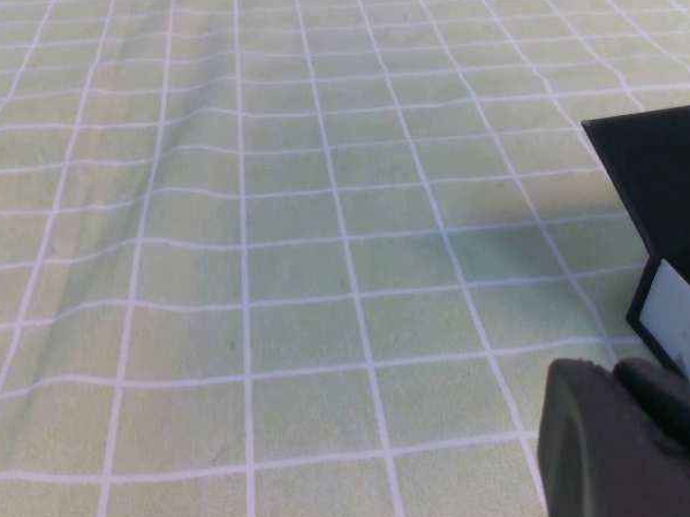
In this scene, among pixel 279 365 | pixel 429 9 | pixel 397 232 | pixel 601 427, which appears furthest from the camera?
pixel 429 9

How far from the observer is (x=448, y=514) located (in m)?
0.236

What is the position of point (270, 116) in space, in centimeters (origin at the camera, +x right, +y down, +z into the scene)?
(-4.6, -8.7, 42.9)

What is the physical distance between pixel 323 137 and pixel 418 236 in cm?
10.4

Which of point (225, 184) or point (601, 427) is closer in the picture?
point (601, 427)

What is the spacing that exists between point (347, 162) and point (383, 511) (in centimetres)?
20.9

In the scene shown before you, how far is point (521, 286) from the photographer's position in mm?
316

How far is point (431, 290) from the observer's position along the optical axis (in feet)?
1.031

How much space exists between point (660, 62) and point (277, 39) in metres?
0.264

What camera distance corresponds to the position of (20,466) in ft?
0.820

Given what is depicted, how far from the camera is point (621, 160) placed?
0.900ft

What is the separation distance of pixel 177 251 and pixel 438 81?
0.723 ft

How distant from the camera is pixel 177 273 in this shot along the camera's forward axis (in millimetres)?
324

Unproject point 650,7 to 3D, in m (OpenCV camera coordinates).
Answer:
(0.233, -0.192, 0.543)

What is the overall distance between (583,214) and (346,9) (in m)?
0.287

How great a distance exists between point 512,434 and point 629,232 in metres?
0.140

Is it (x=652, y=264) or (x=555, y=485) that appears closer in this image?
(x=555, y=485)

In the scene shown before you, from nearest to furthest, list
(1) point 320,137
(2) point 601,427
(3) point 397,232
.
(2) point 601,427, (3) point 397,232, (1) point 320,137

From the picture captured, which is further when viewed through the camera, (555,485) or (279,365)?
(279,365)

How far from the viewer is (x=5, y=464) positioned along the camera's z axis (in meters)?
0.250

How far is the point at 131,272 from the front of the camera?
32.5cm

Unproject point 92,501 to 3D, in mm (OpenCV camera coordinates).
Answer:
(-87, 84, 240)

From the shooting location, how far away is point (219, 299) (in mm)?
311
